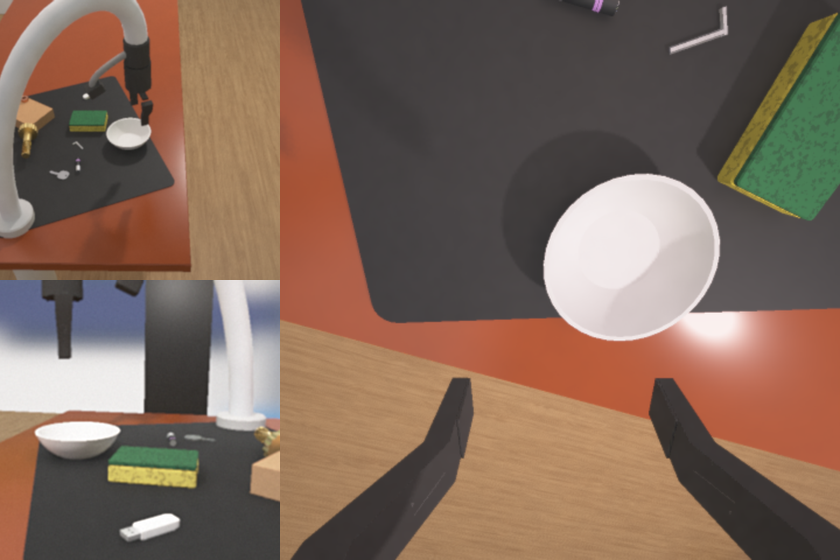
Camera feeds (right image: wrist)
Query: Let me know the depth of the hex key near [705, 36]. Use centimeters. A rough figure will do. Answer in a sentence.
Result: The distance from the camera to the hex key near [705, 36] is 19 cm.
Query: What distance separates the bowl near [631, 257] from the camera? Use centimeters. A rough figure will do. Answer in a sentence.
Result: In this image, the depth of the bowl near [631, 257] is roughly 24 cm.
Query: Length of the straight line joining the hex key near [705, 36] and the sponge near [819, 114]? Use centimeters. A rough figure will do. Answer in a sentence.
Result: As the crow flies, the hex key near [705, 36] to the sponge near [819, 114] is 8 cm.
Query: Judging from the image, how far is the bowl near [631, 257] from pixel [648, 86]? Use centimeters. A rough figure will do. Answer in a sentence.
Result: The real-world distance between the bowl near [631, 257] and pixel [648, 86] is approximately 11 cm.
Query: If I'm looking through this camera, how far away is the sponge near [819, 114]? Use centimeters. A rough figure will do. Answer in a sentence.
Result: The sponge near [819, 114] sits 19 cm from the camera.
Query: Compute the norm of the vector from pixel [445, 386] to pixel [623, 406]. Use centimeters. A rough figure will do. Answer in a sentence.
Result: The segment joining pixel [445, 386] and pixel [623, 406] has a length of 110 cm.
